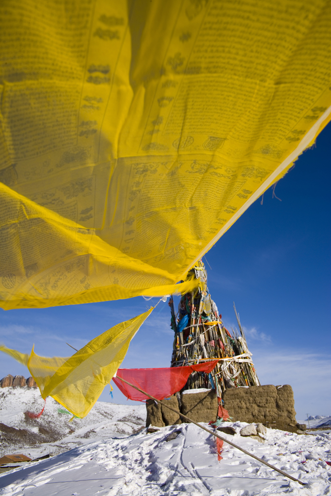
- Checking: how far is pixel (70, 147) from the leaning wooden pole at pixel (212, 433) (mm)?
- 3480 millimeters
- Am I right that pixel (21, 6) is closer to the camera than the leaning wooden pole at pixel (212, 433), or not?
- yes
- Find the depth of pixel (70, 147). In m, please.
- 2.520 meters
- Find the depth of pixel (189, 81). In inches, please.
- 95.6 inches
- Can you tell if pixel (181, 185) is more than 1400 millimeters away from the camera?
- yes
